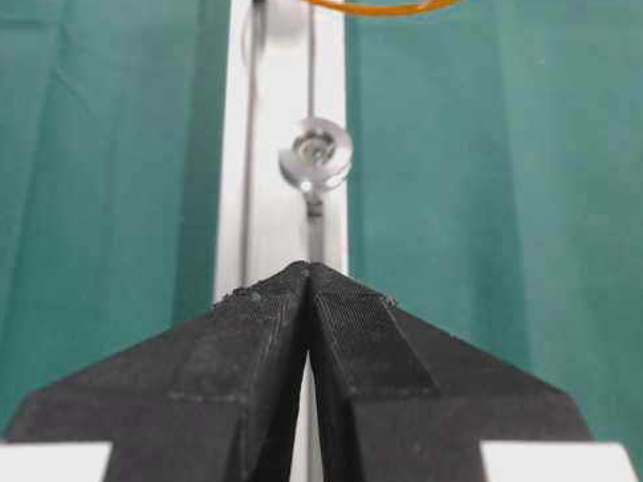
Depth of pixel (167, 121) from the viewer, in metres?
0.442 metres

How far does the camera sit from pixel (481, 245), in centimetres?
41.1 centimetres

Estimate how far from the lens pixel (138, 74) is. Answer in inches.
17.9 inches

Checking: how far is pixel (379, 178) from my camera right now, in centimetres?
42.8 centimetres

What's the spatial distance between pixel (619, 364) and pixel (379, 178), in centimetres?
14.4 centimetres

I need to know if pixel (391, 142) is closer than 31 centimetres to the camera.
no

